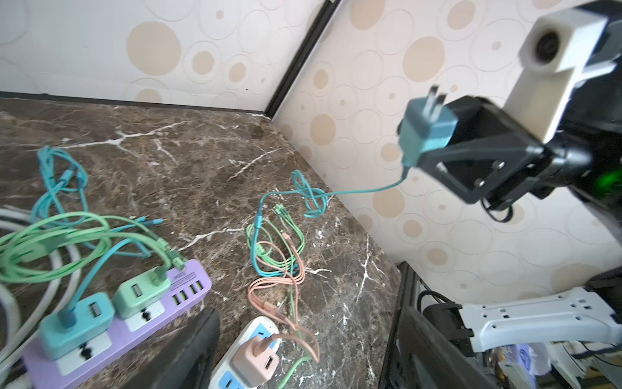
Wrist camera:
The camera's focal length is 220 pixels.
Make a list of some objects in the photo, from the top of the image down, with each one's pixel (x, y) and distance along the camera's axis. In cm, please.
blue cable: [315, 198]; 65.4 cm
green cable: [280, 210]; 52.4 cm
purple power strip: [189, 287]; 28.5 cm
green charger: [136, 294]; 21.2 cm
blue cable: [67, 315]; 15.8 cm
white power strip: [224, 376]; 25.2 cm

